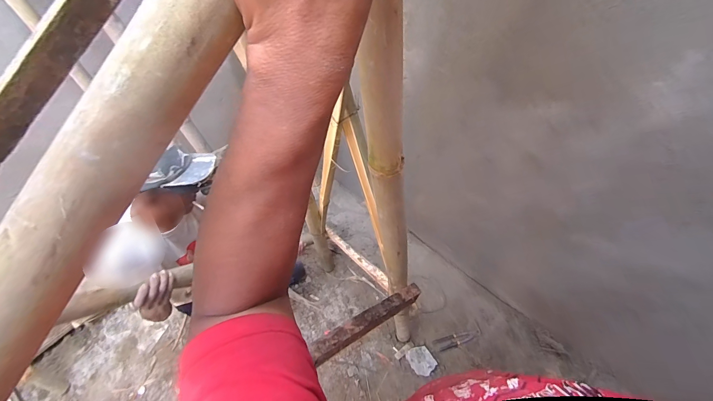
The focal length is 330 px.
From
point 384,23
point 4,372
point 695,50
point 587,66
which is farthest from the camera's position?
point 587,66

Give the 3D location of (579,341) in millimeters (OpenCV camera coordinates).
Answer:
(904, 569, 1319)

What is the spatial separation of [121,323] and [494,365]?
177.7cm

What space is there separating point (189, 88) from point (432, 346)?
1.557 meters

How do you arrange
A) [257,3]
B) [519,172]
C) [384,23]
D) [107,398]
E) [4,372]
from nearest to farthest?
[257,3]
[4,372]
[384,23]
[519,172]
[107,398]

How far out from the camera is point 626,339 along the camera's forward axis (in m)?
1.170

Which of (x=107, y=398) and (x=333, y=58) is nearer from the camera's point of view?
(x=333, y=58)

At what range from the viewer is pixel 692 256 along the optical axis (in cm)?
88.8

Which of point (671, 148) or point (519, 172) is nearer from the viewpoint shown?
point (671, 148)

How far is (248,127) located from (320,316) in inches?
59.05

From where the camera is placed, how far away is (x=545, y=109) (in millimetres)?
883

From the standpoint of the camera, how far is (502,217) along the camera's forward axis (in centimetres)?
134.0

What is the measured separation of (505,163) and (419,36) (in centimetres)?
53.4

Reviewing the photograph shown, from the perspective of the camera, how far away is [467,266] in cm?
156.2

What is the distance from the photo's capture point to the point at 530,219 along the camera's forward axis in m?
1.261

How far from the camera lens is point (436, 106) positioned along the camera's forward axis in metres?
1.153

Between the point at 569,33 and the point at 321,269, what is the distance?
1.377 metres

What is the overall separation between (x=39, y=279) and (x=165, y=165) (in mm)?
835

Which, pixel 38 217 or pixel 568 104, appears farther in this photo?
pixel 568 104

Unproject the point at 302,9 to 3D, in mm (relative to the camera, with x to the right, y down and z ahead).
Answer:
(-29, -103, 175)

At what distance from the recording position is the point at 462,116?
1.117 meters

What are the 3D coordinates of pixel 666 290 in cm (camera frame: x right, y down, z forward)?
(95.2, 27.7, 99.9)

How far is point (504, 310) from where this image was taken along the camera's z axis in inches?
59.55
